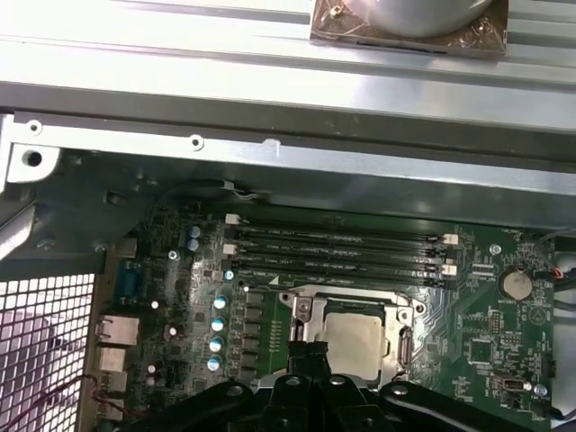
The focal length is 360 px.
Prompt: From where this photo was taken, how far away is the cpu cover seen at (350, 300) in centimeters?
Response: 24.6cm.

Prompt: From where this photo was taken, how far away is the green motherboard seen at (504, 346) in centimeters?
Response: 24.8cm.

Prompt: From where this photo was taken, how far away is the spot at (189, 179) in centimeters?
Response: 19.8cm.

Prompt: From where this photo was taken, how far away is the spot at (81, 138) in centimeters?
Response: 10.8cm.

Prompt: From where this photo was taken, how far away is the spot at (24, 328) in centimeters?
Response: 15.9cm.

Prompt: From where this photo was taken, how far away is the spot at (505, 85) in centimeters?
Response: 29.0cm.

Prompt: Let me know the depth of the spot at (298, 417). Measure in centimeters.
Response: 9.2cm.

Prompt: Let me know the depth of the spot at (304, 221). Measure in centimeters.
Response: 25.4cm.

